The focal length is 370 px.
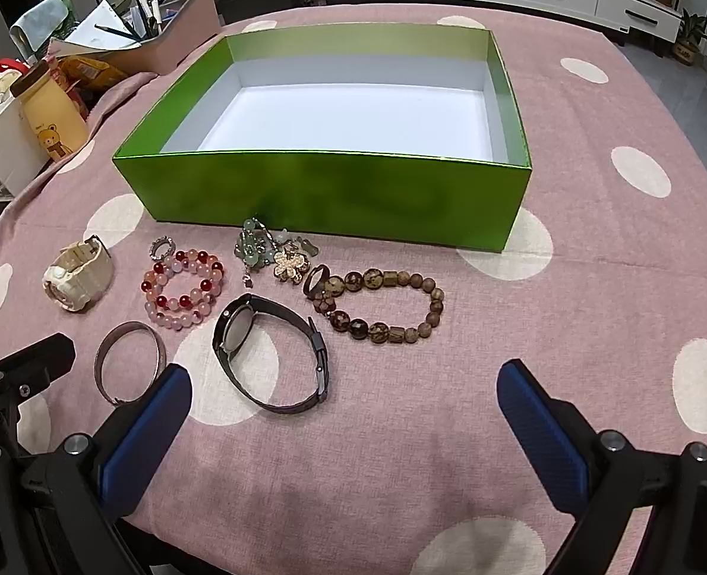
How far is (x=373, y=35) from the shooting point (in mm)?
287

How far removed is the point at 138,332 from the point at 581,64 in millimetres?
584

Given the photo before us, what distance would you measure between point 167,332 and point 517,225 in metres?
0.252

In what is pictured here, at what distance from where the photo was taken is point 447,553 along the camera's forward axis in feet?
0.478

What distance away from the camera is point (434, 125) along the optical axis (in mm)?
296

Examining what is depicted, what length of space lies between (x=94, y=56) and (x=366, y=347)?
1.814 feet

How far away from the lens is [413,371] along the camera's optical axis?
0.197 m

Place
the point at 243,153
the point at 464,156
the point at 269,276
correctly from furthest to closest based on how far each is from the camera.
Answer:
the point at 464,156 → the point at 269,276 → the point at 243,153

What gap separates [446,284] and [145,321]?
0.206 m

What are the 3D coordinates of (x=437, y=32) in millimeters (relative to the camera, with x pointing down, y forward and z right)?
(-233, 272, 80)

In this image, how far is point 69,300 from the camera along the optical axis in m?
0.218

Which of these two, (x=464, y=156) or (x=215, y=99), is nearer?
(x=464, y=156)

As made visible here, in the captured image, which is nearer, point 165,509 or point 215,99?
point 165,509

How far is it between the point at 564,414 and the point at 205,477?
18.3cm

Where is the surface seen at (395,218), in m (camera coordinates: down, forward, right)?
(-0.041, 0.218, 0.026)

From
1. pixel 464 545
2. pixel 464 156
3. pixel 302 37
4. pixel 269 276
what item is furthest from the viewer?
pixel 302 37

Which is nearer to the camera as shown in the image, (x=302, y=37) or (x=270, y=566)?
(x=270, y=566)

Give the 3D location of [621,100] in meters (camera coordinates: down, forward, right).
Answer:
(-0.218, 0.312, 0.329)

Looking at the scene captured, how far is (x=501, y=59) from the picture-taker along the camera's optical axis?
0.225m

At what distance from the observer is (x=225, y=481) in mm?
174

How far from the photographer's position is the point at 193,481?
0.174 m

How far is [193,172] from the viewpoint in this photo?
211 mm

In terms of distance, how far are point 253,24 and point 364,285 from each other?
1.771 feet
